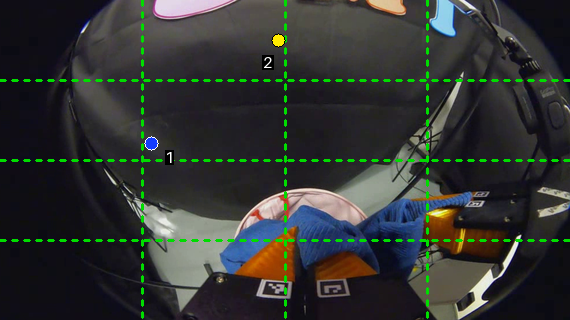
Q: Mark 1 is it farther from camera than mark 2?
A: yes
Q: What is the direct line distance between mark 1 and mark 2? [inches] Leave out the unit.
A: 19.7
